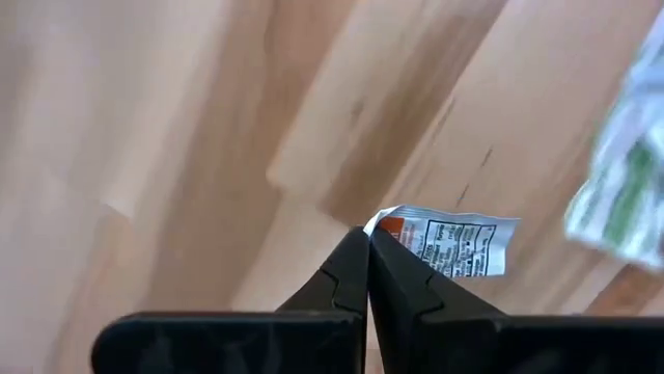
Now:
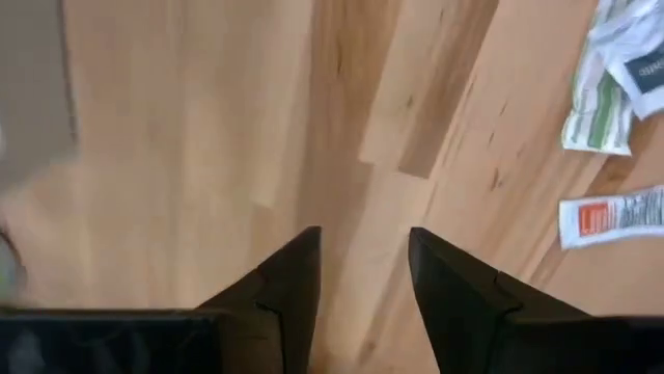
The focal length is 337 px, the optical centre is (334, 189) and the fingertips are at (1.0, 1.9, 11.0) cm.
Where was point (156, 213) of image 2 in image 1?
out of view
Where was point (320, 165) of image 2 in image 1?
[211, 170]
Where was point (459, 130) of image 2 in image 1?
[421, 167]
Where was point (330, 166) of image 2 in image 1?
[226, 176]
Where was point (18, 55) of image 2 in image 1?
out of view
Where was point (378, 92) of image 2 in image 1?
[317, 84]
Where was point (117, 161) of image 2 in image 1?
out of view
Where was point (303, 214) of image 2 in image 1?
[173, 237]
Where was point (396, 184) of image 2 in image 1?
[314, 228]
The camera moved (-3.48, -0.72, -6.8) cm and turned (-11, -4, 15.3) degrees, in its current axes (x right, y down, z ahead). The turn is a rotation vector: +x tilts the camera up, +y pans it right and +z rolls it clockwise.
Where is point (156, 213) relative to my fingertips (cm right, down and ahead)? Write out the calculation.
In image 1: out of view, so can't triangulate
Depth by eye ≈ 23.0 cm
Right of the camera ≈ -12.3 cm
Down from the camera ≈ 1.6 cm
From the fingertips = (right, down, depth) − fingertips = (-12.3, 1.6, 23.0) − (1.0, 1.9, 11.0) = (-13.3, -0.3, 12.0) cm
Would closing now pinch that exact spot? no
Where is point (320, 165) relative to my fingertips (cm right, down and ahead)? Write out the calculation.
In image 1: (211, 170)
Lens distortion: small
With the camera's turn undone = (211, 170) rotated by (11, 4, -15.3) degrees = (225, 136)
Shift in x = 225 − 320 = -95 px
Pixels from centre = 225 − 334 = -109 px
Depth = (focal length × move right − pixels from centre × move ahead) ÷ shift = (337 × (-3.48) − (-109) × (-6.8)) ÷ (-95) = (-1172.76 − 741.2) ÷ (-95) = -1913.96 ÷ (-95) = 20.1 cm
Right of the camera = (x − centre x) × depth ÷ focal length = (320 − 334) × 20.1 ÷ 337 = -0.8 cm
Down from the camera = (y − centre y) × depth ÷ focal length = (165 − 189) × 20.1 ÷ 337 = -1.4 cm
From the fingertips = (right, down, depth) − fingertips = (-0.8, -1.4, 20.1) − (1.0, 1.9, 11.0) = (-1.8, -3.3, 9.1) cm
Would closing now pinch that exact spot? no
